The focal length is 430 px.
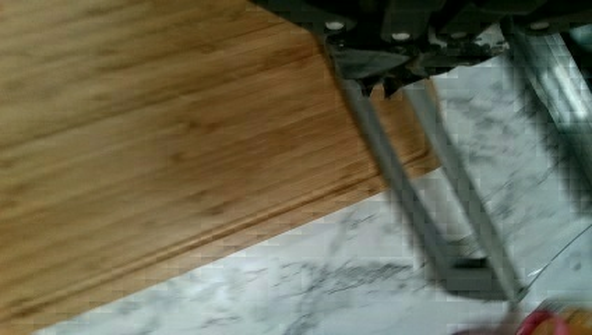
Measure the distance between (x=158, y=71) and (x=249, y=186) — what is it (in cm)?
11.9

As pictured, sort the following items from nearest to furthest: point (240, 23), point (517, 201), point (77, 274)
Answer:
point (77, 274), point (240, 23), point (517, 201)

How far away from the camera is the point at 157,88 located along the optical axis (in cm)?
35.0

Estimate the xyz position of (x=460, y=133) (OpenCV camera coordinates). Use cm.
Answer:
(15.2, -2.9, 41.8)

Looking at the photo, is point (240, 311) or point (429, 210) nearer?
point (240, 311)

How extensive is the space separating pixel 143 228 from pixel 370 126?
20.0 cm

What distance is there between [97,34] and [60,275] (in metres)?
0.189

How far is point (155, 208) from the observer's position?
332 millimetres

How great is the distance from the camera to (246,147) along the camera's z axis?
354 millimetres

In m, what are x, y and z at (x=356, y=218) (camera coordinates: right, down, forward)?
(0.048, 0.049, 0.380)

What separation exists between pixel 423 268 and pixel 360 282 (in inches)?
2.37

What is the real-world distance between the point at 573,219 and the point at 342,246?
9.45 inches

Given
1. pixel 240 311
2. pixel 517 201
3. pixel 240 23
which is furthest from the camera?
pixel 517 201

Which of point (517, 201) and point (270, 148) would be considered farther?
point (517, 201)

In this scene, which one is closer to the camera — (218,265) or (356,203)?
(218,265)

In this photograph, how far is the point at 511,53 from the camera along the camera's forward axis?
1.458ft

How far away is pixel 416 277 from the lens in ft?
1.254

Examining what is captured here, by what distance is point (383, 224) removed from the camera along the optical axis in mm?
384

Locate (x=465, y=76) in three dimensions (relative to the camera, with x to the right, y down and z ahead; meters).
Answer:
(0.162, -0.087, 0.430)

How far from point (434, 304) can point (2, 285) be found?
0.340 metres

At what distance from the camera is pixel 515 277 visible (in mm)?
317

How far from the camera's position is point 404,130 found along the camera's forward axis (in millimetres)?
384

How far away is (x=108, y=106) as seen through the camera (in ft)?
1.115
